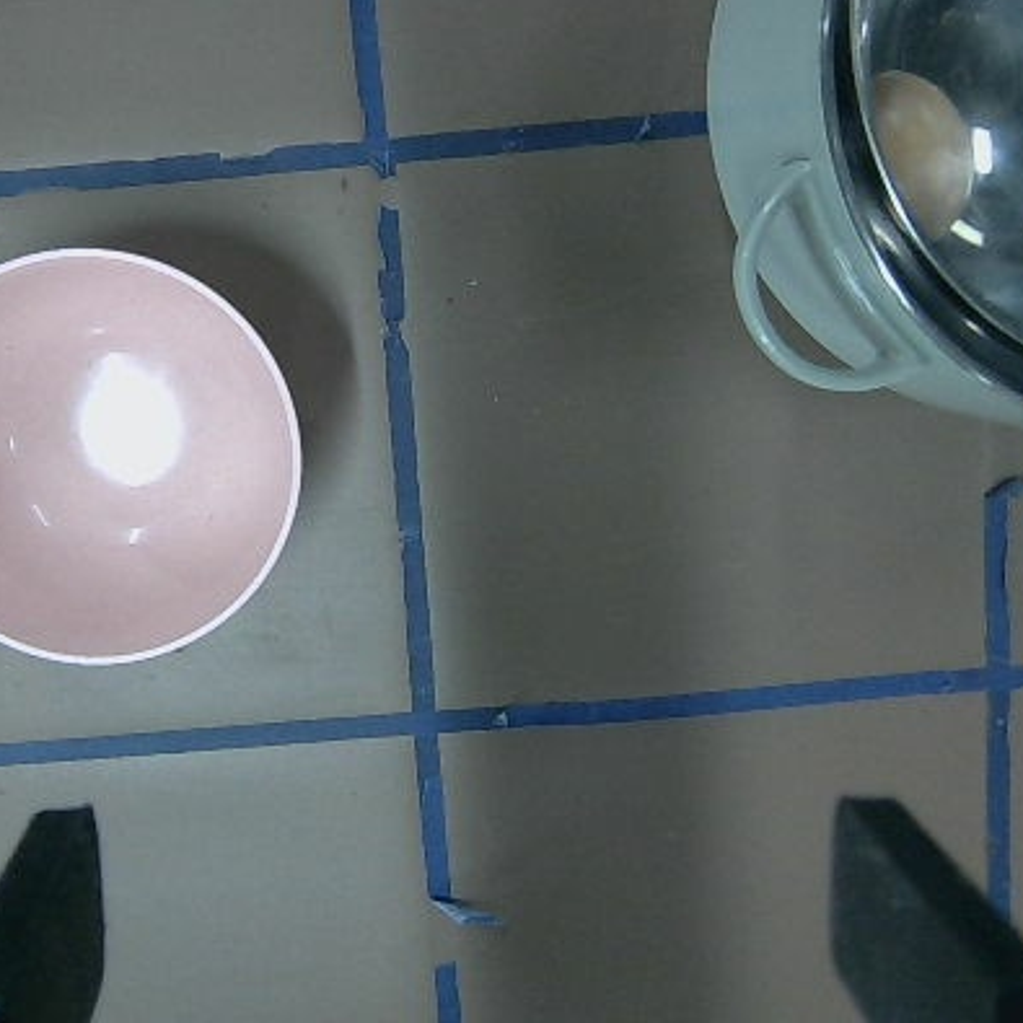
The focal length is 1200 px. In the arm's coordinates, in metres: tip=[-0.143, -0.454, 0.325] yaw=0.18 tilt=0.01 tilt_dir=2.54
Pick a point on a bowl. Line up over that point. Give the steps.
Bowl: pixel (89, 428)
Where the gripper would land: (409, 463)
Offset right in the image ≈ -0.129 m
Offset up in the image ≈ 0.017 m
Image right, in the arm's axes = (cos(yaw), sin(yaw)) = (cos(0.18), sin(0.18)) = (0.984, 0.179)
Image up, in the arm's axes = (-sin(yaw), cos(yaw)) = (-0.179, 0.984)
Move = offset right × image right + offset up × image up = -0.129 × (0.984, 0.179) + 0.017 × (-0.179, 0.984) = (-0.130, -0.006) m
Goal = tip + move = (-0.143, -0.454) + (-0.130, -0.006) = (-0.273, -0.460) m
Distance to move = √((-0.130)² + (-0.006)²) = 0.130 m
Lined up already (within 0.02 m)? 0.130 ≥ 0.02, so no
